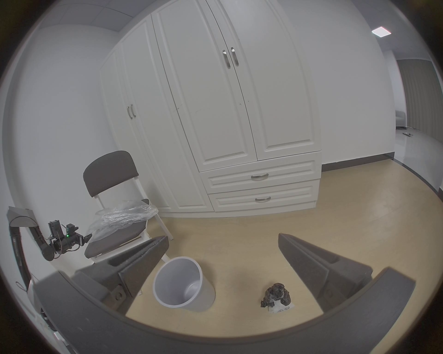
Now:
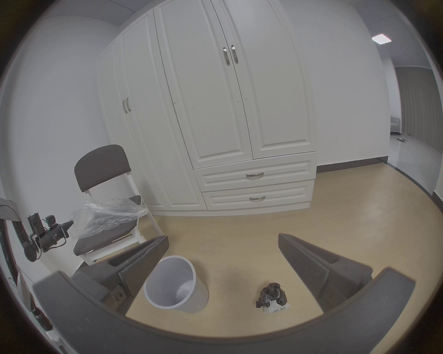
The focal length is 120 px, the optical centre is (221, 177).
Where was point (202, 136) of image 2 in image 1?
[206, 140]
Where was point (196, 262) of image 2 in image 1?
[203, 263]
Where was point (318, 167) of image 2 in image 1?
[323, 166]
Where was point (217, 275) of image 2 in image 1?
[224, 275]
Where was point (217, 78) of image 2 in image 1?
[218, 82]
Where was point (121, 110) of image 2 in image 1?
[126, 116]
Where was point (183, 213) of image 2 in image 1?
[190, 215]
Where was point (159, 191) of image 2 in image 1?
[167, 194]
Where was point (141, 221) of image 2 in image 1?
[150, 223]
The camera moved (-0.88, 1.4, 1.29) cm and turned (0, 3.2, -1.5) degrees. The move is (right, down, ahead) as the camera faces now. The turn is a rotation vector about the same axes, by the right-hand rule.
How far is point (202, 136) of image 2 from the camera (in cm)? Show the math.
In image 1: (206, 140)
Lens distortion: small
Without the rotation = (206, 140) rotated by (0, -3.2, 1.5) degrees = (200, 139)
Disparity in y = 139 - 136 = 3 px, too small to triangulate
Estimated depth ~ 69.2 cm
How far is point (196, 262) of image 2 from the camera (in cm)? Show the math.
In image 1: (203, 263)
Lens distortion: too large to triangulate
Estimated depth ~ 62.6 cm
